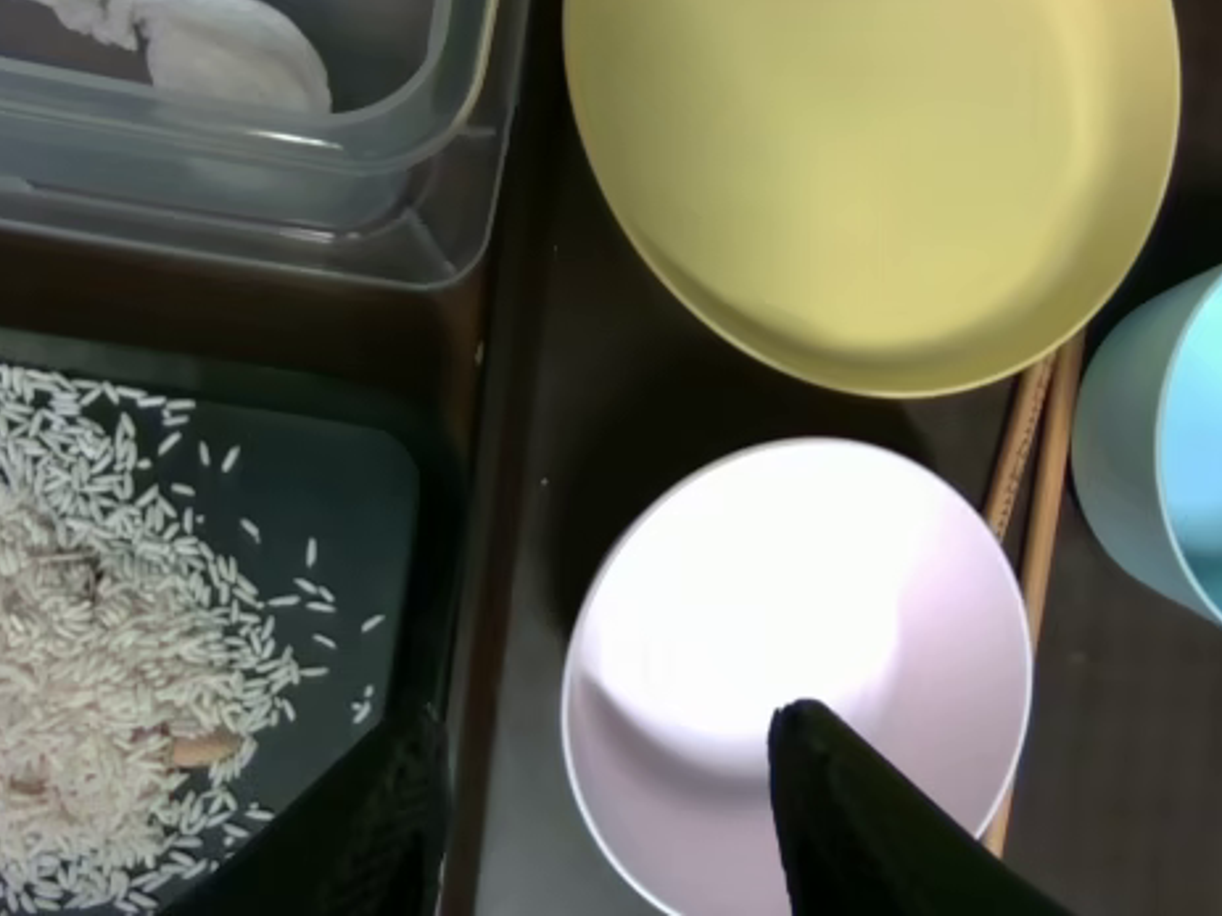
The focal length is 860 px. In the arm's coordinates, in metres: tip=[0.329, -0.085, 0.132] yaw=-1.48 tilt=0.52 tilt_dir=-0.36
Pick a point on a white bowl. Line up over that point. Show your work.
White bowl: pixel (803, 582)
Where the gripper would land: (475, 571)
Error right in the image ≈ 0.093 m
Error up in the image ≈ -0.004 m
Image right, in the arm's axes = (cos(yaw), sin(yaw)) = (cos(-1.48), sin(-1.48)) = (0.091, -0.996)
Image up, in the arm's axes = (-sin(yaw), cos(yaw)) = (0.996, 0.091)
Move = error right × image right + error up × image up = 0.093 × (0.091, -0.996) + (-0.004) × (0.996, 0.091) = (0.004, -0.093) m
Goal = tip + move = (0.329, -0.085) + (0.004, -0.093) = (0.333, -0.178) m
Length of the move = √(0.004² + (-0.093)²) = 0.093 m
Lined up already (within 0.02 m)? 0.093 ≥ 0.02, so no
